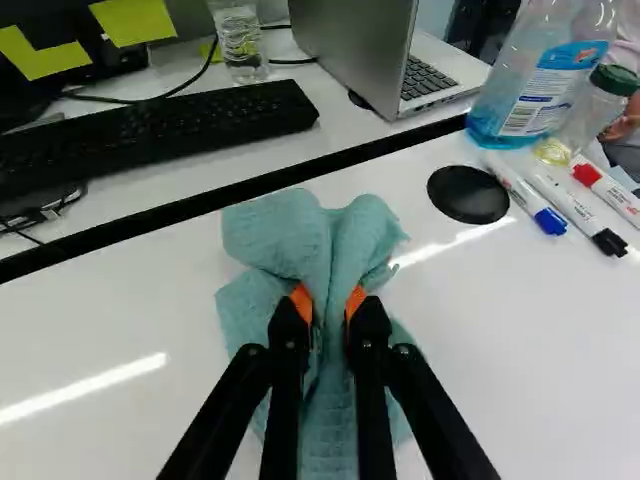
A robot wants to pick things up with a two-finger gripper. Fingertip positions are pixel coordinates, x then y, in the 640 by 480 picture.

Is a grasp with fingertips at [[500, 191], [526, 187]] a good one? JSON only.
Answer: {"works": true}

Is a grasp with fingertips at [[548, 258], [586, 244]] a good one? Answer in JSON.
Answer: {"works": false, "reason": "misses"}

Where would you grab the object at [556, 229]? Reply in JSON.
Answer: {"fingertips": [[481, 182], [523, 172]]}

